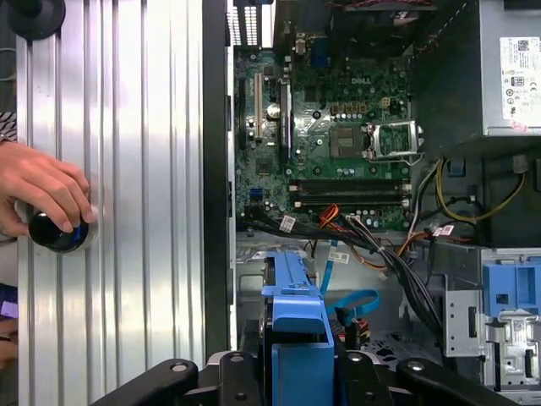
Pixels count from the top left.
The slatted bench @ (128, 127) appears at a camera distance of 46.4 cm.
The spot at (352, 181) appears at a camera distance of 44.2 cm.
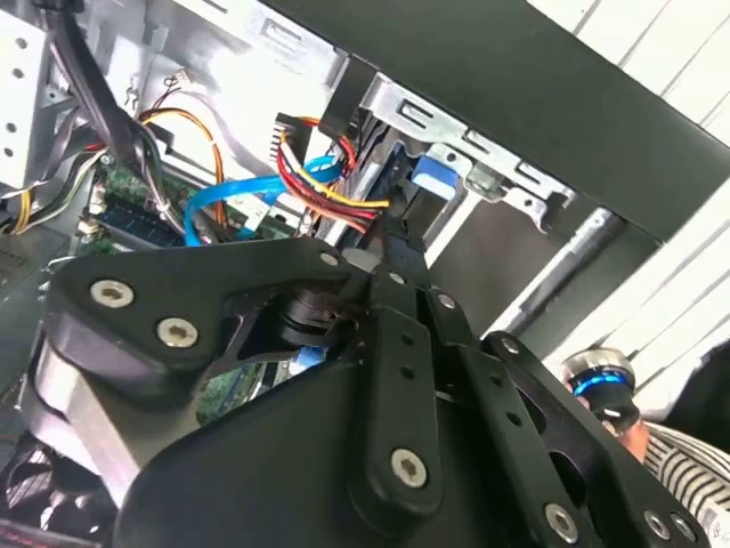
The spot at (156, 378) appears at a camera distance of 6.5 cm.
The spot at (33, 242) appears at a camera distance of 33.5 cm.
